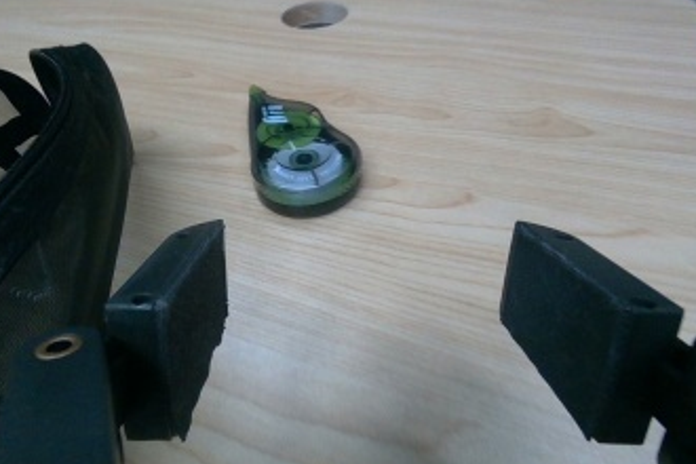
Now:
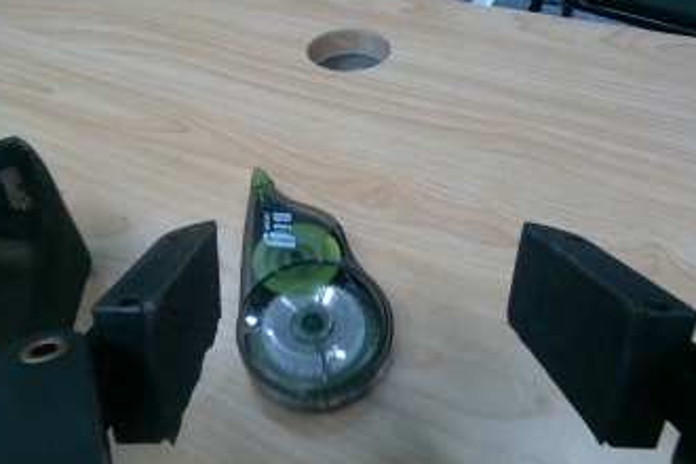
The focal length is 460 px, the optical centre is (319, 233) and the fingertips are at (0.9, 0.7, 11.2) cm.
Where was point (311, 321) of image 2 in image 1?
[302, 157]
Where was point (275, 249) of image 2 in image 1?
[272, 125]
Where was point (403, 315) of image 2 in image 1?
[370, 162]
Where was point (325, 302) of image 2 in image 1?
[312, 147]
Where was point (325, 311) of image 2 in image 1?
[312, 150]
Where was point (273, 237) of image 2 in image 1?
[270, 118]
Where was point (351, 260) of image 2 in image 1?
[329, 124]
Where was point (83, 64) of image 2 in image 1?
[98, 42]
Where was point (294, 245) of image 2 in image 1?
[286, 120]
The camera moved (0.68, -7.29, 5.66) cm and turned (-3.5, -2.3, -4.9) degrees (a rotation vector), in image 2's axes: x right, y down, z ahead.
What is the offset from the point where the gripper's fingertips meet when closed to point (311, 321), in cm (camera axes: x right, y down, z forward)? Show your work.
In image 1: (302, 157)
Lens distortion: small
With the camera's turn undone = (302, 157) rotated by (3.5, 2.3, 4.9) degrees = (328, 127)
Shift in y = 127 - 321 = -194 px
Pixels from centre = 127 - 233 = -106 px
Depth = (focal length · move down - pixels from centre · move ahead) / shift = (460 · (-7.29) - (-106) · 5.66) / (-194) = (-3353.4 - (-599.96)) / (-194) = -2753.44 / (-194) = 14.2 cm
Right of the camera = (x - centre x) · depth / focal length = (311 - 319) · 14.2 / 460 = -0.2 cm
Down from the camera = (y - centre y) · depth / focal length = (321 - 233) · 14.2 / 460 = 2.7 cm
From the fingertips = (right, down, depth) - fingertips = (-0.2, 2.7, 14.2) - (0.9, 0.7, 11.2) = (-1.1, 2.0, 3.0) cm
Between the fingers? no
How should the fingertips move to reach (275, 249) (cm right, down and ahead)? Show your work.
In image 1: (272, 125)
Lens distortion: small
With the camera's turn undone = (272, 125) rotated by (3.5, 2.3, 4.9) degrees = (301, 92)
Shift in y = 92 - 249 = -157 px
Pixels from centre = 92 - 233 = -141 px
Depth = (focal length · move down - pixels from centre · move ahead) / shift = (460 · (-7.29) - (-141) · 5.66) / (-157) = (-3353.4 - (-798.06)) / (-157) = -2555.34 / (-157) = 16.3 cm
Right of the camera = (x - centre x) · depth / focal length = (275 - 319) · 16.3 / 460 = -1.6 cm
Down from the camera = (y - centre y) · depth / focal length = (249 - 233) · 16.3 / 460 = 0.6 cm
From the fingertips = (right, down, depth) - fingertips = (-1.6, 0.6, 16.3) - (0.9, 0.7, 11.2) = (-2.5, -0.1, 5.1) cm
Between the fingers? no
